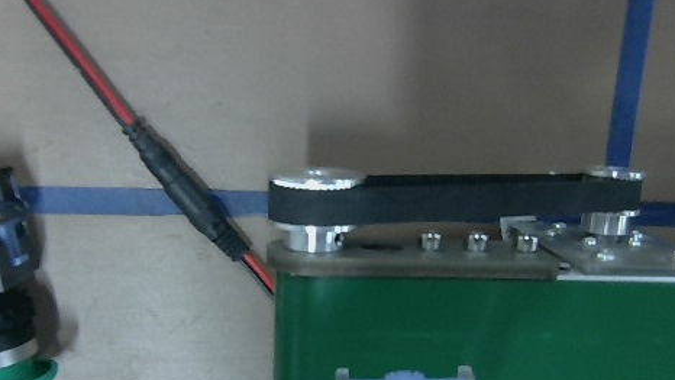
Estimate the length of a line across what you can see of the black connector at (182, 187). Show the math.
Real span ~ 6.0 cm
Opposite edges: (129, 126), (243, 256)
Span in the image = sqrt((243 - 129)**2 + (256 - 126)**2) = 173 px
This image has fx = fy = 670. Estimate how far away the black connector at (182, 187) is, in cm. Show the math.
Depth = focal length * real span / span in the image = 670 * 6.0 / 173 = 23.2 cm
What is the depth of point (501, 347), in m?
0.198
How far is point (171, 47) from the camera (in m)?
0.233
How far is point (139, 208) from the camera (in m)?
0.247
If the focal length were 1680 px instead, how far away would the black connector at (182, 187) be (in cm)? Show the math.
Depth = focal length * real span / span in the image = 1680 * 6.0 / 173 = 58.3 cm
